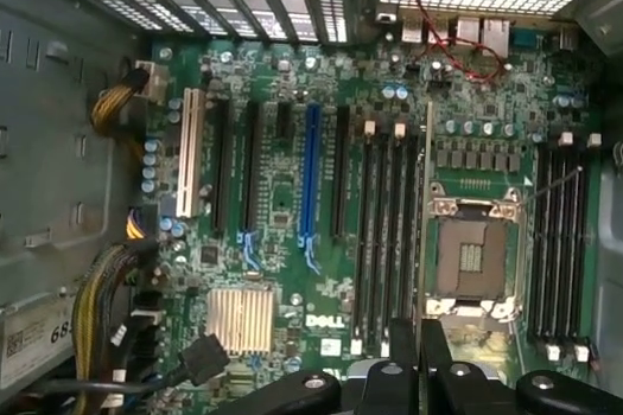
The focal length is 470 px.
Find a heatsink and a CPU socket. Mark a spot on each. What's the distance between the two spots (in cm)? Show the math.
Heatsink: at (242, 320), depth ~ 31.7 cm
CPU socket: at (469, 255), depth ~ 33.1 cm
Offset in the image plane ~ 16.2 cm
Depth offset = 33.1 - 31.7 = 1.4 cm
Distance = sqrt(offset in the image plane**2 + depth offset**2) = sqrt(16.2**2 + 1.4**2) = 16.3 cm
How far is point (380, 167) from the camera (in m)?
0.329
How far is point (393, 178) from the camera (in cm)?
32.9
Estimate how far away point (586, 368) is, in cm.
33.4
